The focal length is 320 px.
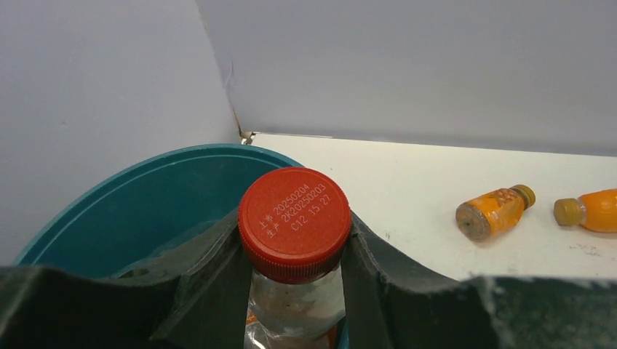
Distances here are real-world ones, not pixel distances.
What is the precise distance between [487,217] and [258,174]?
1.135 feet

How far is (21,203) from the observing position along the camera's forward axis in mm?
289

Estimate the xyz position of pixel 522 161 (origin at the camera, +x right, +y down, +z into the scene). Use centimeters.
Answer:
(40.1, -3.2, 57.8)

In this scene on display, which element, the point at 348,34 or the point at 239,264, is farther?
the point at 348,34

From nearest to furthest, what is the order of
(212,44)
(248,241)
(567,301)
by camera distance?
(567,301), (248,241), (212,44)

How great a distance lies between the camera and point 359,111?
625 mm

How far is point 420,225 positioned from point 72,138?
0.488m

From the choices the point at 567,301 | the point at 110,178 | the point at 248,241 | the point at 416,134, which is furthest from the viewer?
the point at 416,134

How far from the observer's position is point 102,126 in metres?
0.367

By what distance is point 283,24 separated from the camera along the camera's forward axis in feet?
1.712

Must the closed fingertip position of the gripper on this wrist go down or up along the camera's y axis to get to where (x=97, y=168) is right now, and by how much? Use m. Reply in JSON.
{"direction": "up", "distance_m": 0.029}

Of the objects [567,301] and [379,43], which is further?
[379,43]

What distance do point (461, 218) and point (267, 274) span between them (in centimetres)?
45.2

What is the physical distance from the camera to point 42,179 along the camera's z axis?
0.306m

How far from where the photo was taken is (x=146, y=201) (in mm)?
287

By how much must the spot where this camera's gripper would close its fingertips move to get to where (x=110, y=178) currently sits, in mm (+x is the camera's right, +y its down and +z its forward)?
(-164, -17, 119)

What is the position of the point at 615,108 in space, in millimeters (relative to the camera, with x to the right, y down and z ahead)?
(505, -114, 509)

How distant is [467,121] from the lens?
0.586 metres

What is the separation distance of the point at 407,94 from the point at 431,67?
6.2 cm

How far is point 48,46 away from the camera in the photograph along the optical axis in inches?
11.84

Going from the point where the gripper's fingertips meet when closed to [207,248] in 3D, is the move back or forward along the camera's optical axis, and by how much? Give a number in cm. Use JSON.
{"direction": "back", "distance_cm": 5.7}

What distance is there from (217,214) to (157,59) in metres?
0.272

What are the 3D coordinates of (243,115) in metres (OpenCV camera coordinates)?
(-0.141, -0.139, 0.701)

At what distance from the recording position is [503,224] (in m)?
0.451

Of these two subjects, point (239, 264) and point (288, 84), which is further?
point (288, 84)

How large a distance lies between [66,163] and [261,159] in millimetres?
221

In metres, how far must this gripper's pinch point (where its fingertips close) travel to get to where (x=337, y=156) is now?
0.502
